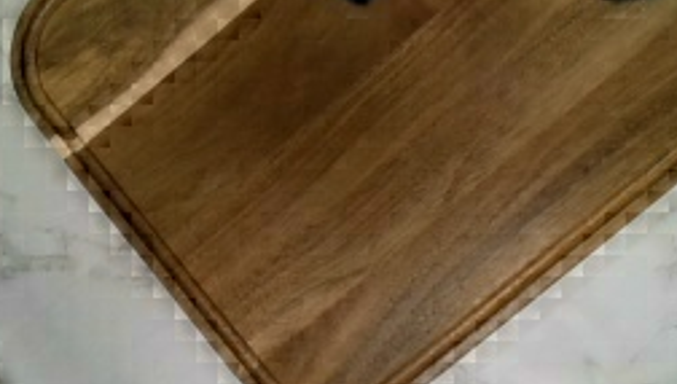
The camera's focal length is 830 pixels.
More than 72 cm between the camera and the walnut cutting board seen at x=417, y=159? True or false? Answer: false
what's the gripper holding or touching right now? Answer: nothing that i can see
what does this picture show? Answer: a brown wooden board with rounded corners, a groove around its edge and a pale stripe, lying on a white marbled surface.
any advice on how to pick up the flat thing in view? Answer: grip it by the edge, keep it level
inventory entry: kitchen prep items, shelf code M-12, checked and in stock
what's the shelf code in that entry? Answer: the shelf code is M-12.
